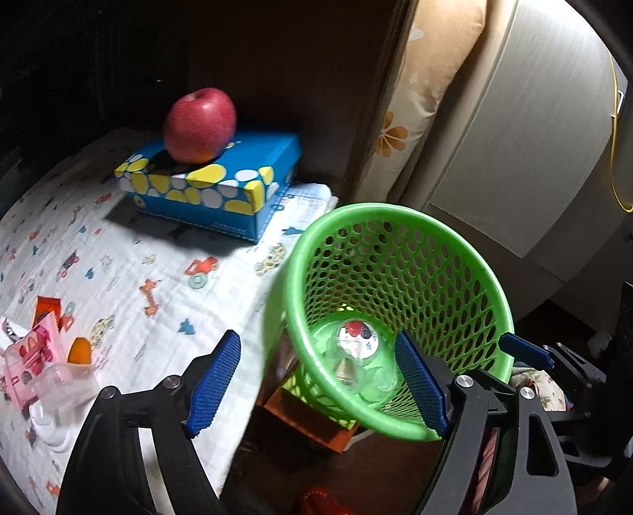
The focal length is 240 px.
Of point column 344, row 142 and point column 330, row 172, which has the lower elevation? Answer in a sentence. Point column 330, row 172 is lower.
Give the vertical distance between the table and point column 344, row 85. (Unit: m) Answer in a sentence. It's 0.164 m up.
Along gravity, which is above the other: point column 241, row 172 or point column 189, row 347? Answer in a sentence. Point column 241, row 172 is higher.
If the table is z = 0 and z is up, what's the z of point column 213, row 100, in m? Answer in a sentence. Its height is 0.154 m.
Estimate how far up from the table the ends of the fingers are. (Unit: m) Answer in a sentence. I'd estimate 0.095 m.
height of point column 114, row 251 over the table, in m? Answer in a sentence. Its height is 0.000 m.
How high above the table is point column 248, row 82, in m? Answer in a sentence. It's 0.150 m up.
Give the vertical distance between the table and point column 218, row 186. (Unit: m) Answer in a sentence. It's 0.080 m up.
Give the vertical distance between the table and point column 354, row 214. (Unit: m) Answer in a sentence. Its height is 0.039 m.
